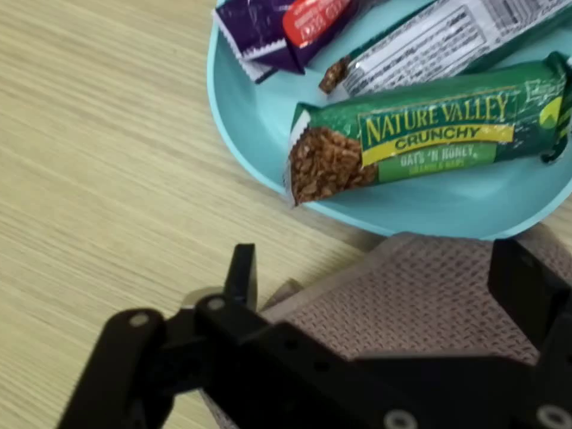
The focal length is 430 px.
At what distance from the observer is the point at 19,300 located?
12.64 inches

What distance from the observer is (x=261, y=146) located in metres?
0.239

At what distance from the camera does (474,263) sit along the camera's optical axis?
0.212 metres

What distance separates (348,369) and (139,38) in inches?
9.51

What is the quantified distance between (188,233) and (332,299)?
10.0cm

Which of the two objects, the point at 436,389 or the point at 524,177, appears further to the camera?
the point at 524,177

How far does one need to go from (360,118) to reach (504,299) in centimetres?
9.0

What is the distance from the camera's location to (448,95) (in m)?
0.181

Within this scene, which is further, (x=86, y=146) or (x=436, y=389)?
(x=86, y=146)

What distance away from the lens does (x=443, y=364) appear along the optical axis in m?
0.091

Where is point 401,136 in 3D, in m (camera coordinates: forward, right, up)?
(0.187, 0.050, 0.034)

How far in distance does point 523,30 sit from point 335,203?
113 mm

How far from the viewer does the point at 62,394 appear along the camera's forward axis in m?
0.330

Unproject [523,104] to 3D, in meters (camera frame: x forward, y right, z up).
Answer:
(0.180, 0.099, 0.046)

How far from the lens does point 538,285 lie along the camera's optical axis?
4.96 inches

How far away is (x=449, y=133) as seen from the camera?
0.614 ft

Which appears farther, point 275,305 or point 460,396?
point 275,305
